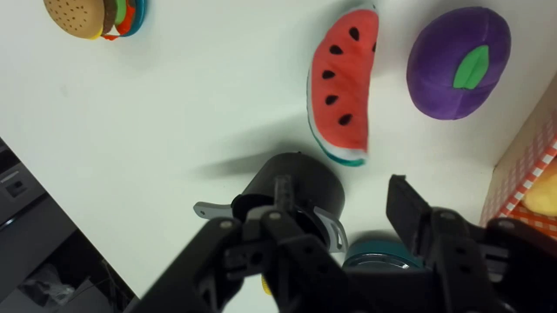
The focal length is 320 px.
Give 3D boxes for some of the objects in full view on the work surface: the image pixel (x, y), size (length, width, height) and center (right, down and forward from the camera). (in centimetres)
- purple plum plush toy: [455, 63]; [7.5, 5.9, 6.4]; [13.1, -7.4, 24.3] cm

